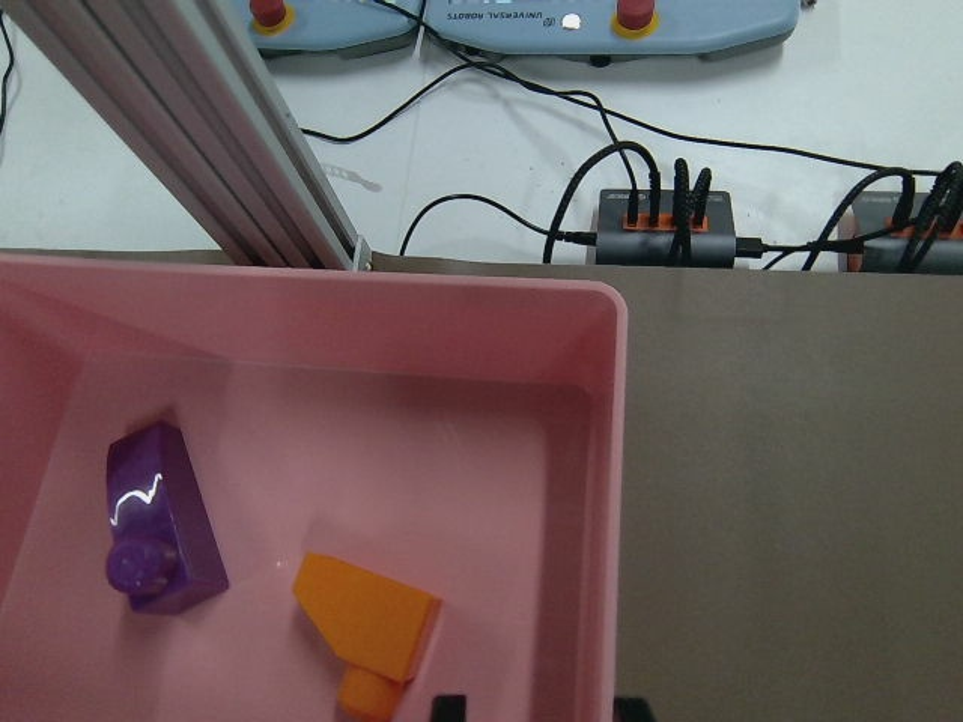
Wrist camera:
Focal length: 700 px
The purple block seen at (166,563) width (cm)? -> Just about 4.5 centimeters.
what's the real distance the orange block seen at (376,620) to the purple block seen at (166,563)
In cm, please. -> Around 9.9 centimeters, point to point.
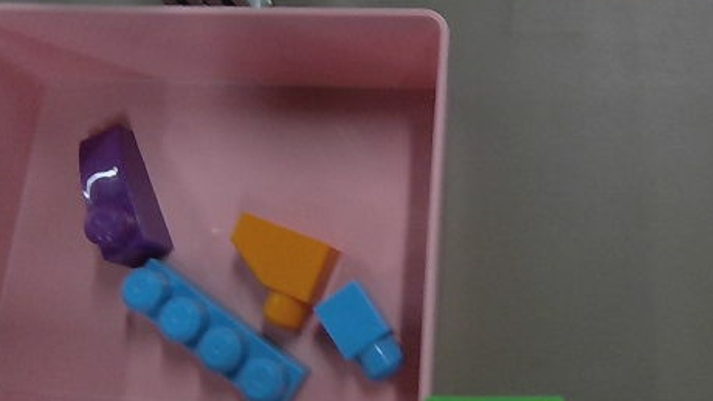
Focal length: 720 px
what's the real distance the orange block seen at (292,265) to the purple block seen at (123,223)
In cm, please. -> Around 10.7 centimeters, point to point.
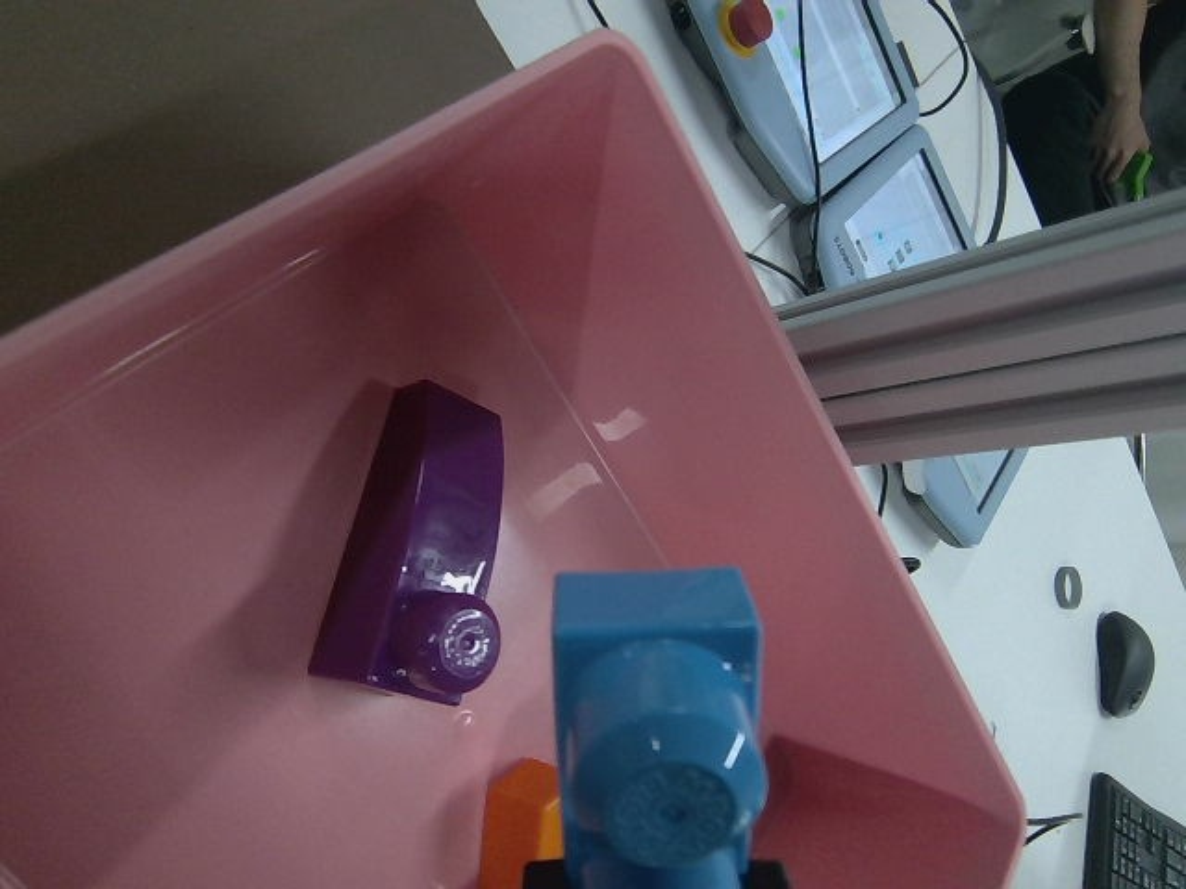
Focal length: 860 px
what's the real distance the pink box seen at (529,250) to the purple block seen at (410,625)
In cm, please. -> Around 13.8 centimeters, point to point.
